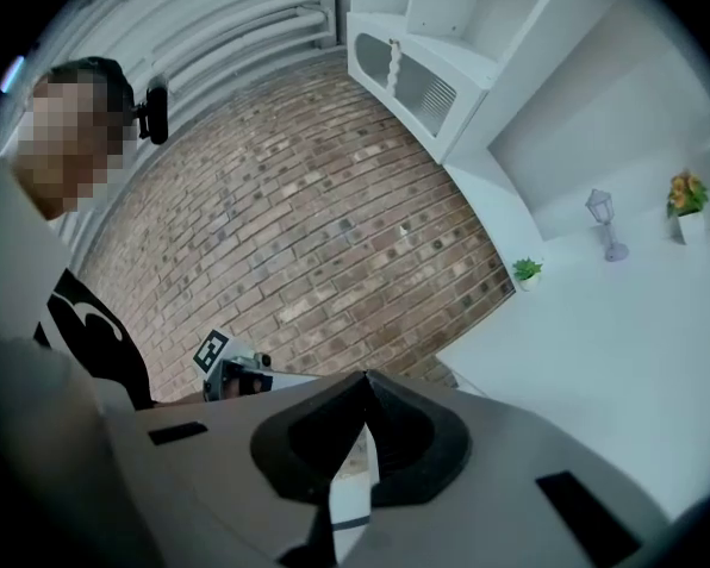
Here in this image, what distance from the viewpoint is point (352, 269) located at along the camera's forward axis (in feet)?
2.01

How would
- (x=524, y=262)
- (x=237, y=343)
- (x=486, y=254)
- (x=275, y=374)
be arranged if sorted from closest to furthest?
(x=275, y=374) < (x=237, y=343) < (x=524, y=262) < (x=486, y=254)

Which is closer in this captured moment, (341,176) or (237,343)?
(237,343)

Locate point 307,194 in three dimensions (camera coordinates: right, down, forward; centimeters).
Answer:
(-18.0, -33.5, 62.8)

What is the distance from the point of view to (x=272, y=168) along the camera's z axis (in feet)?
2.09

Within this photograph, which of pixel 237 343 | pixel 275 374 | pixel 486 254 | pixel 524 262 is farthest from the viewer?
pixel 486 254

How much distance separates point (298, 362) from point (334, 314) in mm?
216

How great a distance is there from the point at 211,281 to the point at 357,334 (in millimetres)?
605

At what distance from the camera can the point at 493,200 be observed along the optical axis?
47.8cm

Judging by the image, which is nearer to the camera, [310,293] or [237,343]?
[237,343]

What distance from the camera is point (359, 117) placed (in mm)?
646

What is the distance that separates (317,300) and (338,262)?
0.15 metres

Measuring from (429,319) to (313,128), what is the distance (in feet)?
3.08

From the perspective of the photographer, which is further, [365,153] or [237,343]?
[365,153]

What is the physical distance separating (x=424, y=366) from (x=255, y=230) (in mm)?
801

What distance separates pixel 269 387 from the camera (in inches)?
6.77

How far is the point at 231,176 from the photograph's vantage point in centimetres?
63.7

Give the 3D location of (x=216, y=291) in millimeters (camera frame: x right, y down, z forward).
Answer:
(-542, 29, 614)

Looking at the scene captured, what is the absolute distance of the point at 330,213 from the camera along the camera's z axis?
0.62m

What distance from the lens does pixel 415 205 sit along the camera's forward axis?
623 millimetres

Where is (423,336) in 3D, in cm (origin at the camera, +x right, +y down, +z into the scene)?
(24.0, 18.7, 59.8)

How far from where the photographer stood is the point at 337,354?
23.55 inches

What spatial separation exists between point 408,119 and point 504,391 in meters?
0.80
